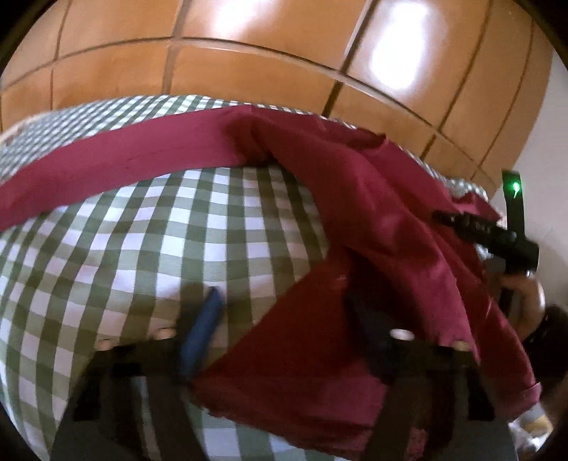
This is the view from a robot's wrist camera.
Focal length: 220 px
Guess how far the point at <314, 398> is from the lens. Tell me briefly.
From the viewpoint of this photo, the point at <314, 398> is 71 mm away.
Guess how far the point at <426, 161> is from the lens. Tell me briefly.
From the viewpoint of this photo, the point at <426, 161> is 606 mm away.
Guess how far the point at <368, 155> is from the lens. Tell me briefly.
From the viewpoint of this photo, the point at <368, 155> is 294 mm away.
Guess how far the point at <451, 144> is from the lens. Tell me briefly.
From the viewpoint of this photo, the point at <451, 144> is 556 mm away.
